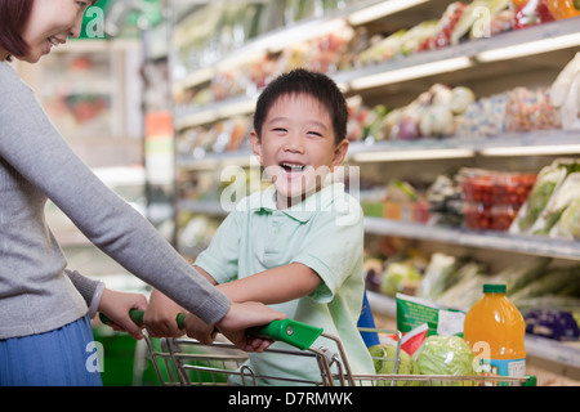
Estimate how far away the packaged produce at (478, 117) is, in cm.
280.1
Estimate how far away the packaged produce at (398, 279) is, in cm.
351.2
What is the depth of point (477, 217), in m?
2.845
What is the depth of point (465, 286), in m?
3.176
